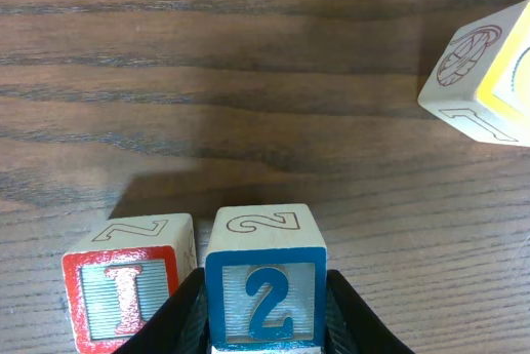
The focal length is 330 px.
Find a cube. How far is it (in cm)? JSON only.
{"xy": [267, 251], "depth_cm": 7.8}
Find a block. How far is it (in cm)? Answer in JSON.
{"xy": [505, 88], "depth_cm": 8.7}
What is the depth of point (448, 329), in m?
0.13
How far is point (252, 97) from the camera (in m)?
0.11
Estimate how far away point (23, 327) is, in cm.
11.8
